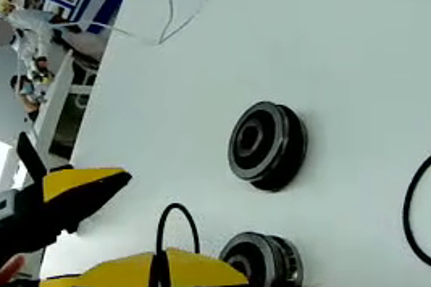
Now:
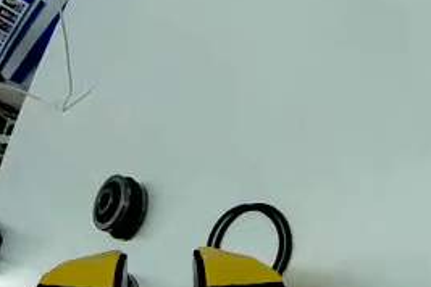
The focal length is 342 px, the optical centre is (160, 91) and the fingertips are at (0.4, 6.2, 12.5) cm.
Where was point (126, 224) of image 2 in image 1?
[282, 170]
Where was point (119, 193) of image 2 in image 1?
[274, 125]
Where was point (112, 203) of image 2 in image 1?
[262, 141]
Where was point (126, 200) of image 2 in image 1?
[285, 136]
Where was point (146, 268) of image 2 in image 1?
[308, 228]
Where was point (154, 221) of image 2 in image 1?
[317, 164]
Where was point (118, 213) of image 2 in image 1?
[274, 154]
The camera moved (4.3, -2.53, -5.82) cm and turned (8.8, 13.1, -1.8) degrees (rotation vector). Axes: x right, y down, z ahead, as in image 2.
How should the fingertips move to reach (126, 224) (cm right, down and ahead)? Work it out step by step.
In image 1: (282, 170)
Lens distortion: too large to triangulate
Estimated depth ≈ 21.0 cm
Right of the camera ≈ -2.2 cm
Down from the camera ≈ 8.7 cm
Offset = (right, down, depth) − fingertips = (-2.2, 8.7, 21.0) − (0.4, 6.2, 12.5) = (-2.6, 2.5, 8.5) cm
Between the fingers? no
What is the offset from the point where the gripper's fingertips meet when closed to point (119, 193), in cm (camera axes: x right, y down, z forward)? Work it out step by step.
In image 1: (274, 125)
Lens distortion: small
Corrected for the turn = (274, 125) rotated by (-8.8, -13.1, 1.8) degrees = (192, 179)
Parallax in x = 192 − 119 = 73 px
Pixels from centre = 192 − 160 = 32 px
Depth = (focal length × move right − pixels from centre × move ahead) / parallax = (342 × 4.3 − 32 × (-5.82)) / 73 = (1470.6 − (-186.24)) / 73 = 1656.84 / 73 = 22.7 cm
Right of the camera ≈ -2.8 cm
Down from the camera ≈ 7.0 cm
Offset = (right, down, depth) − fingertips = (-2.8, 7.0, 22.7) − (0.4, 6.2, 12.5) = (-3.2, 0.8, 10.2) cm
Between the fingers? no
